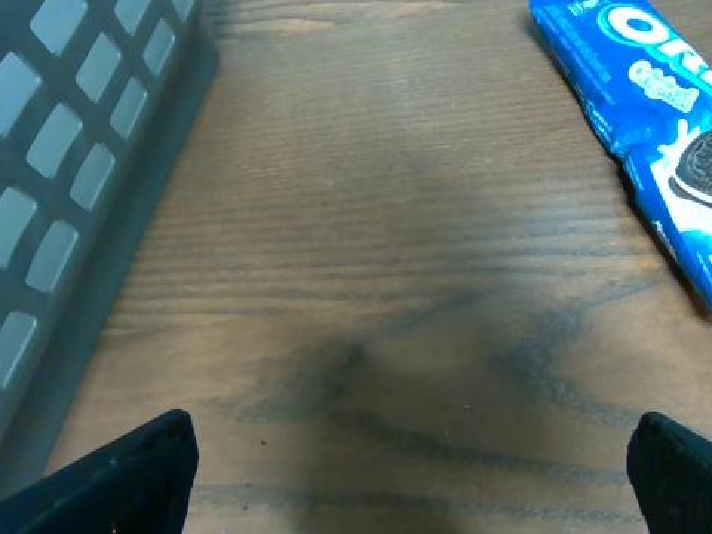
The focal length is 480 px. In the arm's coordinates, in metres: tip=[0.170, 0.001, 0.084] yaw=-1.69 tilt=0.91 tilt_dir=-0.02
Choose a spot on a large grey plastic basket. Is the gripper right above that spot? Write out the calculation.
Large grey plastic basket: at (70, 79)
Spot straight below the gripper: (436, 466)
Offset right in the image ≈ -0.121 m
Offset up in the image ≈ 0.122 m
Image right, in the arm's axes = (cos(yaw), sin(yaw)) = (cos(-1.69), sin(-1.69)) = (-0.119, -0.993)
Image up, in the arm's axes = (-sin(yaw), cos(yaw)) = (0.993, -0.119)
Move = offset right × image right + offset up × image up = -0.121 × (-0.119, -0.993) + 0.122 × (0.993, -0.119) = (0.136, 0.106) m
Goal = tip + move = (0.170, 0.001) + (0.136, 0.106) = (0.306, 0.107) m
Length of the move = √(0.136² + 0.106²) = 0.172 m
Lined up (within 0.02 m)? 0.172 ≥ 0.02, so no
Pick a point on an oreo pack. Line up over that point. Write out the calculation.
Oreo pack: at (674, 126)
Spot straight below the gripper: (436, 466)
Offset right in the image ≈ 0.102 m
Offset up in the image ≈ 0.126 m
Image right, in the arm's axes = (cos(yaw), sin(yaw)) = (cos(-1.69), sin(-1.69)) = (-0.119, -0.993)
Image up, in the arm's axes = (-sin(yaw), cos(yaw)) = (0.993, -0.119)
Move = offset right × image right + offset up × image up = 0.102 × (-0.119, -0.993) + 0.126 × (0.993, -0.119) = (0.113, -0.116) m
Goal = tip + move = (0.170, 0.001) + (0.113, -0.116) = (0.283, -0.115) m
Length of the move = √(0.113² + (-0.116)²) = 0.162 m
Lined up before moving (within 0.02 m)? 0.162 ≥ 0.02, so no
